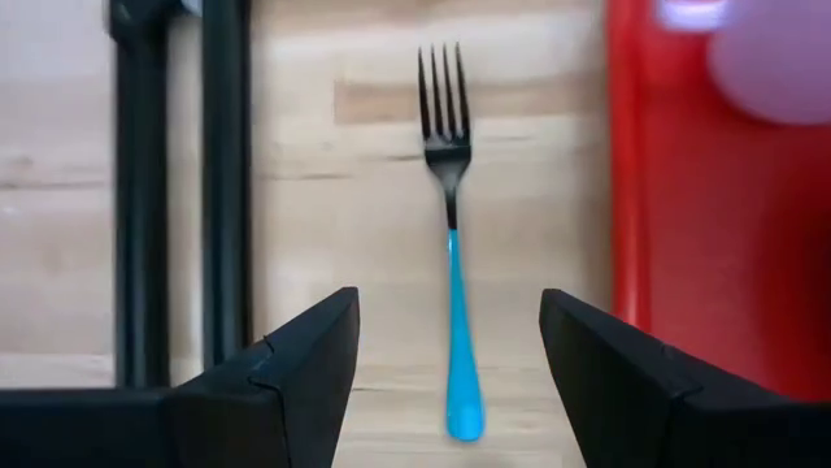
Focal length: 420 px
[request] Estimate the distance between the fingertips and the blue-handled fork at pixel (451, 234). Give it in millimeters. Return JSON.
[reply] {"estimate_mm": 123}
